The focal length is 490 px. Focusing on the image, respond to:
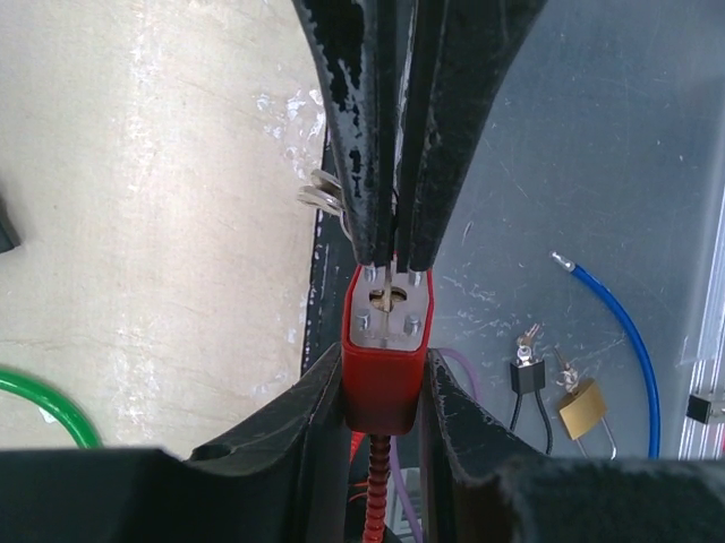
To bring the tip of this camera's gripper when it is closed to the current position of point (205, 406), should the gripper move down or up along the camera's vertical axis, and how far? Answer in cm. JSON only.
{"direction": "down", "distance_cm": 8.5}

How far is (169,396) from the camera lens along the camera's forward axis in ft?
1.32

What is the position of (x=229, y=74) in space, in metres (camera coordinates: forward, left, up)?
(0.389, 0.102, 0.153)

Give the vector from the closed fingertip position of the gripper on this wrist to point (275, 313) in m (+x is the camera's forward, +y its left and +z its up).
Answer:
(0.272, 0.079, -0.010)

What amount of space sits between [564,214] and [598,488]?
50.9 centimetres

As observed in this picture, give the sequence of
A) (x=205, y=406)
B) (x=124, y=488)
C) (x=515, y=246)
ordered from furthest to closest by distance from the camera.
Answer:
(x=515, y=246), (x=205, y=406), (x=124, y=488)

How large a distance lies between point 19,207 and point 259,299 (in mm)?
174

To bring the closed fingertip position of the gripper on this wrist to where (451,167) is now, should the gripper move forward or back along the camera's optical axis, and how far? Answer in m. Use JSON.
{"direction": "back", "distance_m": 0.080}

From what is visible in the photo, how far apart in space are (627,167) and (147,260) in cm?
48.5

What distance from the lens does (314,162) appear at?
417 millimetres

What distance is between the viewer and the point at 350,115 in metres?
0.07

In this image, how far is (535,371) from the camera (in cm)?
48.3

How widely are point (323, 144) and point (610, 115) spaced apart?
0.32 m

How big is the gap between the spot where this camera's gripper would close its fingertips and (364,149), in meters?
0.09

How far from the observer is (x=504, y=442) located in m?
0.07

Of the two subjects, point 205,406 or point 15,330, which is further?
point 205,406

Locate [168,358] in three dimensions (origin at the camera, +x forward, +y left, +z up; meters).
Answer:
(0.398, 0.151, -0.068)

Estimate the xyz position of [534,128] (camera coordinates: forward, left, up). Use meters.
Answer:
(0.471, -0.171, 0.143)

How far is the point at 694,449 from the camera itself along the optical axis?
0.60m

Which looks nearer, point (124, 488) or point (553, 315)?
point (124, 488)

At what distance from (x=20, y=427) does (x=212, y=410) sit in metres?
0.13

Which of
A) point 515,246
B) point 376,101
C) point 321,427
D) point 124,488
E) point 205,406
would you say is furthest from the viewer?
point 515,246

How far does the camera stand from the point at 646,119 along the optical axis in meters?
0.52

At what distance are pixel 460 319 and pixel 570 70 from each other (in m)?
0.28

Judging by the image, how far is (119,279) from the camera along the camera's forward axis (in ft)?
1.25

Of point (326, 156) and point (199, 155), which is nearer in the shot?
point (199, 155)

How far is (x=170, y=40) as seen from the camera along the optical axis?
37.4 centimetres
